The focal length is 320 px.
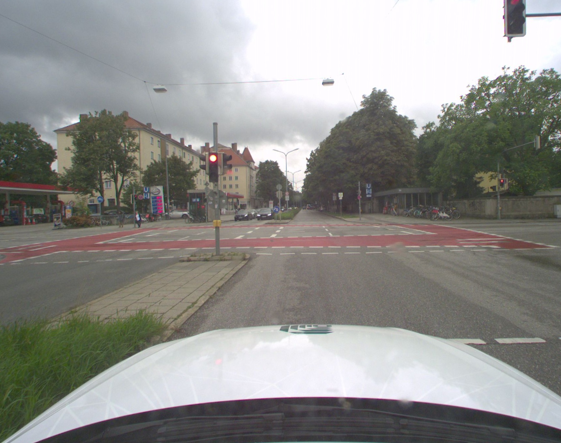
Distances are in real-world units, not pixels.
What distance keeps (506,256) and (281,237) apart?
30.9 ft

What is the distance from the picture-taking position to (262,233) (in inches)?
737

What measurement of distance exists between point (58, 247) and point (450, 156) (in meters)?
27.0

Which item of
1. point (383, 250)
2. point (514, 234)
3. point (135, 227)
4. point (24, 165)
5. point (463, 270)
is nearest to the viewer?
point (463, 270)

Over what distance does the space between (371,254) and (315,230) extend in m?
9.78

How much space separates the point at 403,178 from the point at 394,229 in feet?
99.1

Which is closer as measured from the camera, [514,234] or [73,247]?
[514,234]

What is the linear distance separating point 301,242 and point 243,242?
8.40ft

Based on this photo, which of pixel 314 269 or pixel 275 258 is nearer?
pixel 314 269

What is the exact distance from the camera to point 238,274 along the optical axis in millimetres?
7443

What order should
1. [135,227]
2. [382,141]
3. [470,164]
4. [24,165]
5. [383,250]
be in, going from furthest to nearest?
[24,165]
[382,141]
[135,227]
[470,164]
[383,250]

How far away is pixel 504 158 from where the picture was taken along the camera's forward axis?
25.2m

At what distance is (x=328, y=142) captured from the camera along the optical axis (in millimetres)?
52495

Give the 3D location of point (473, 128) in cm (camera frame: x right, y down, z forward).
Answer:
(1493, -704, 2320)

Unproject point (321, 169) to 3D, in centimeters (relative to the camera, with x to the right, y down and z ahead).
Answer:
(617, -770, 4647)

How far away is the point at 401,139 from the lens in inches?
1837

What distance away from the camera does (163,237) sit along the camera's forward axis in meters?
18.7

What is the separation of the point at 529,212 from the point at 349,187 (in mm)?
26758

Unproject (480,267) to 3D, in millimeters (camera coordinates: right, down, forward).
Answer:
(4763, 1076, 7288)

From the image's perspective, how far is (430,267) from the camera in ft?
24.7

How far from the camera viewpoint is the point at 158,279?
22.6 feet

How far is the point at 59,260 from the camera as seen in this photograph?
11436 mm

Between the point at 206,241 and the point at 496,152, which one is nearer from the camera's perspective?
the point at 206,241
